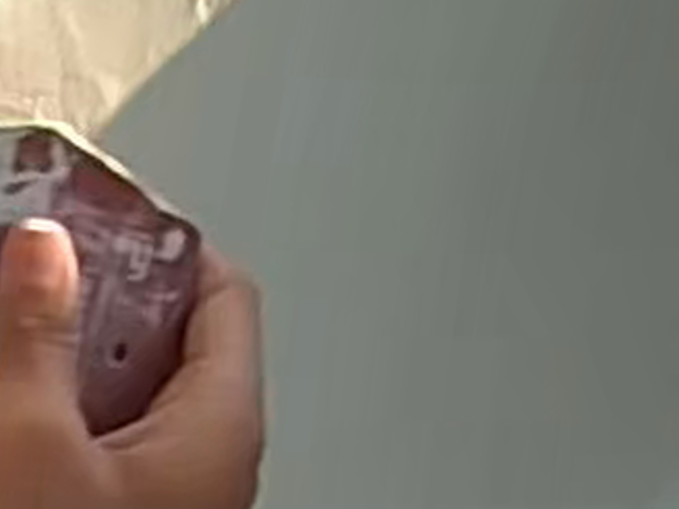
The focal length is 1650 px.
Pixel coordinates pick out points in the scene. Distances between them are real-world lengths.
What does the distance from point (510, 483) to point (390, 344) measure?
0.078 m

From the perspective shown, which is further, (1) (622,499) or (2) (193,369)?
(1) (622,499)

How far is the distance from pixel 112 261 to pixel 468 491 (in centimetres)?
23.0

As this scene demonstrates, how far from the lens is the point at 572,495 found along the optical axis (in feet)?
2.041

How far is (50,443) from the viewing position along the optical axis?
350 millimetres

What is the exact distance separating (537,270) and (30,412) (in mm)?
287

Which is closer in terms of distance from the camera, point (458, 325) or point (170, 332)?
point (170, 332)

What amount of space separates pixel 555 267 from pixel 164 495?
0.283 metres

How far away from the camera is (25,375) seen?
365mm

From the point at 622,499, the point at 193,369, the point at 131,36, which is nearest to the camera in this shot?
the point at 193,369

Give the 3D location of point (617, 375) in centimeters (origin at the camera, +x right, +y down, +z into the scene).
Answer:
(10.6, 4.6, 63.2)

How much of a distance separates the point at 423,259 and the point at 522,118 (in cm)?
6.5

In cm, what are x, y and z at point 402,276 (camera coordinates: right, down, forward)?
(2.1, 0.8, 56.5)

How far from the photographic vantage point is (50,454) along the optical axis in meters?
0.349

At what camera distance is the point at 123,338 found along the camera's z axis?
0.400m

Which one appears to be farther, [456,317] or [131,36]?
[456,317]

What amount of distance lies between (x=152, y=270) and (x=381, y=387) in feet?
0.573

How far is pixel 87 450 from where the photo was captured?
1.153 ft

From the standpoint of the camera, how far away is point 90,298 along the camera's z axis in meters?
0.396

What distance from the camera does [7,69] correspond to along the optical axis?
1.438 ft

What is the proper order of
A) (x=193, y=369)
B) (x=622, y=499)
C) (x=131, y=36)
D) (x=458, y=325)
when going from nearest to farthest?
1. (x=193, y=369)
2. (x=131, y=36)
3. (x=458, y=325)
4. (x=622, y=499)

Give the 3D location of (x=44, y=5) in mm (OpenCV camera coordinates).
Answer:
(-79, -66, 443)

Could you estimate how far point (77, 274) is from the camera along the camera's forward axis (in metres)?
0.392
